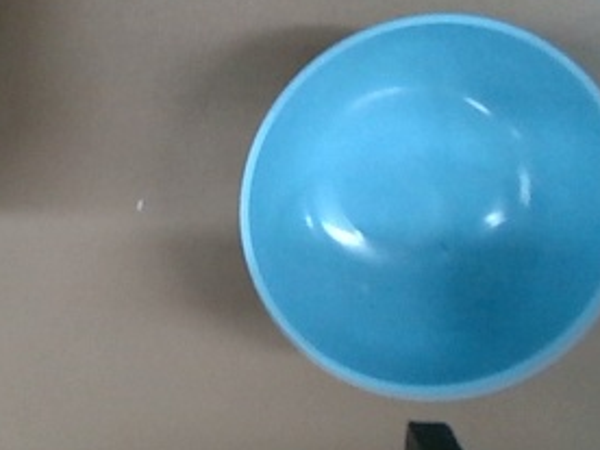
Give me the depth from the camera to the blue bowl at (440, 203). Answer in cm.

Around 33.4 centimetres.

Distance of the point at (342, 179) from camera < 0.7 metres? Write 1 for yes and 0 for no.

1

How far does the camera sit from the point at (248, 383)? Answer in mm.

Around 356 millimetres.

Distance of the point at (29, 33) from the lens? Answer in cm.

Around 31.3 centimetres.

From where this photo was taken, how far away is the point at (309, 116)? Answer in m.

Around 0.307 metres.

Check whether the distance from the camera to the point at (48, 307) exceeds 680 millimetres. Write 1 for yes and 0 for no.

0

